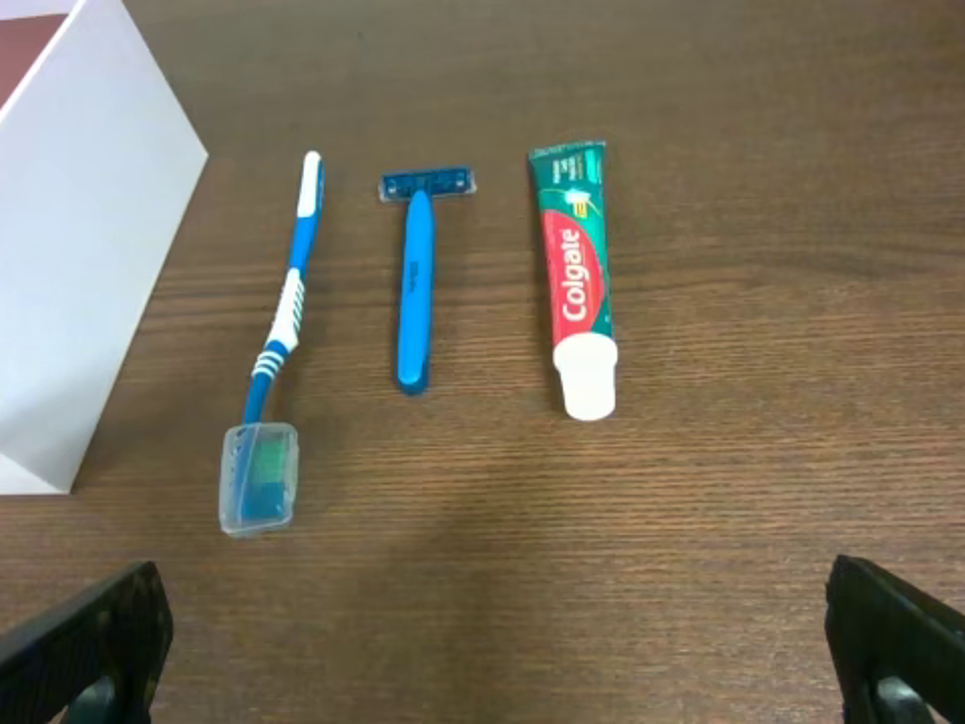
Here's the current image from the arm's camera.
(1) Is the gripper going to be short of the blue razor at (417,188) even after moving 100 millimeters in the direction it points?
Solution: yes
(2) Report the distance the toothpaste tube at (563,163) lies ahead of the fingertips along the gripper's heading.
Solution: 222 millimeters
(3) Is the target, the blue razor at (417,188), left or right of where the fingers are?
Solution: left
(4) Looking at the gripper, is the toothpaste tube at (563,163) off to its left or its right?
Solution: right
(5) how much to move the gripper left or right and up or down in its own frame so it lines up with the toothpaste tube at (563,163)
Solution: right by 35 millimeters; up by 31 millimeters
